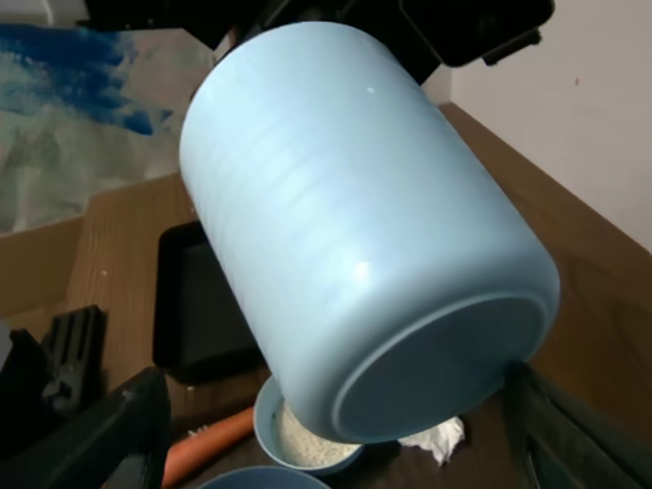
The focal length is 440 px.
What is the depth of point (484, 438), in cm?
43.0
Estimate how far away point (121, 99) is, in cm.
81.7
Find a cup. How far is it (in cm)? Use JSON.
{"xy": [359, 232], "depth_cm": 7.3}
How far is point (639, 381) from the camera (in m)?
0.459
